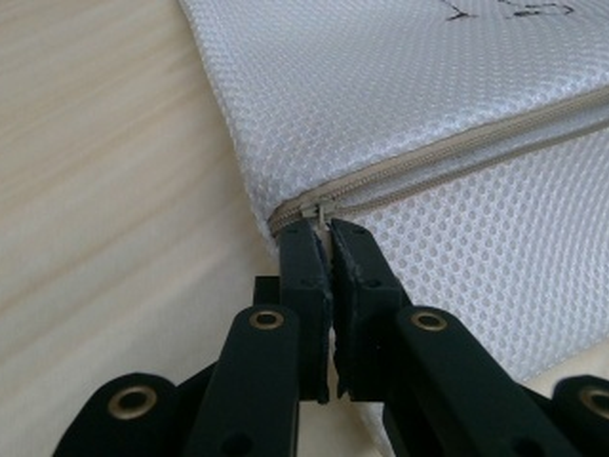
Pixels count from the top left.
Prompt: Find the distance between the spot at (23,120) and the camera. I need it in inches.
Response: 6.3

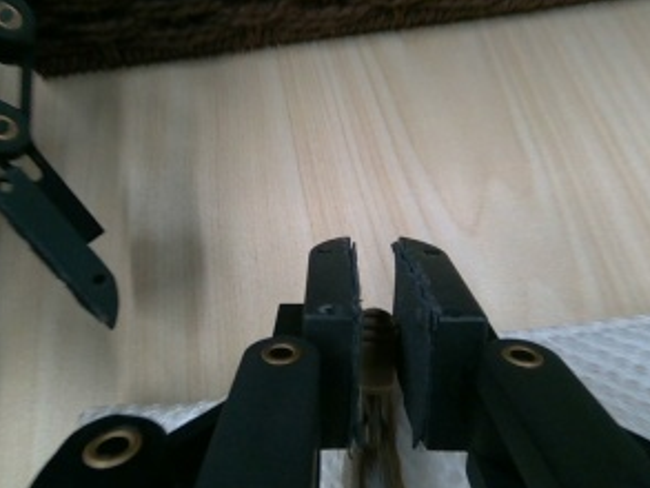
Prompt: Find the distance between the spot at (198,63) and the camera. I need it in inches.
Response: 7.2

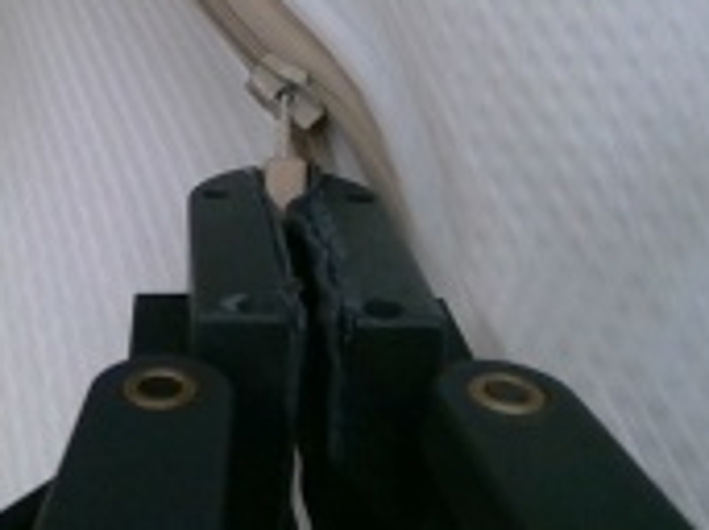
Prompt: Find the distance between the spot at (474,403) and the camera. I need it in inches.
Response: 2.8

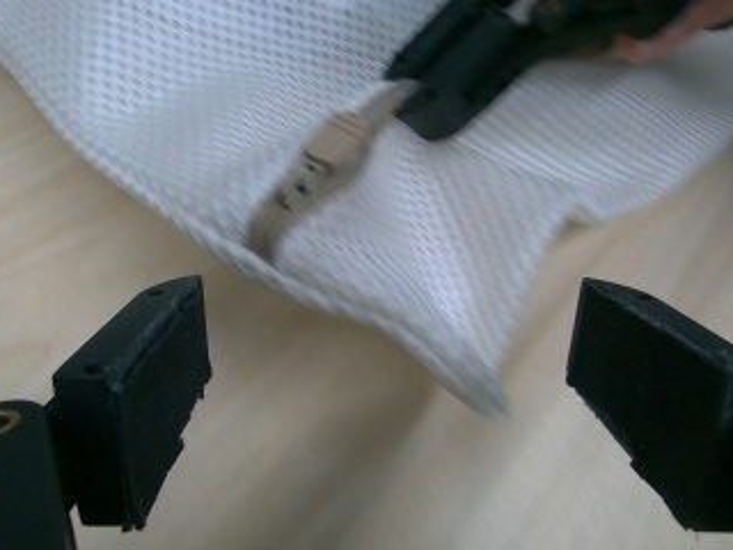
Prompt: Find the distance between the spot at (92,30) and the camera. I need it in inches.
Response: 6.2

